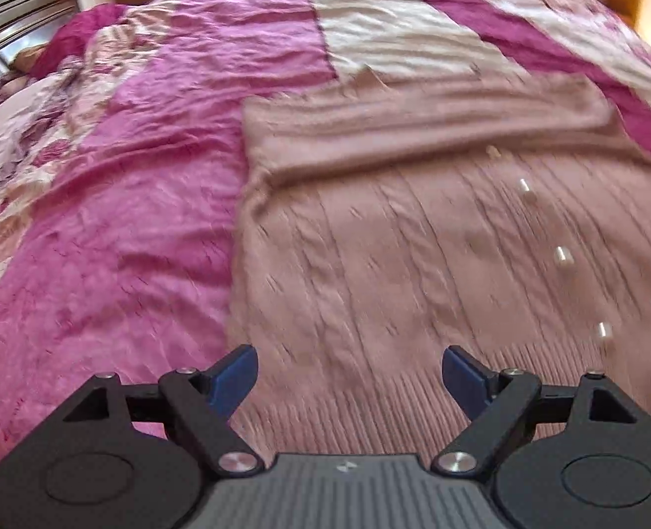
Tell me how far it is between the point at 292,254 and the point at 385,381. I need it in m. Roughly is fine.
0.11
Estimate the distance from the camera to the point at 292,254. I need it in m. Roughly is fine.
0.27
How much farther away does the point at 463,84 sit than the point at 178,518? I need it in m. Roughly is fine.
0.38
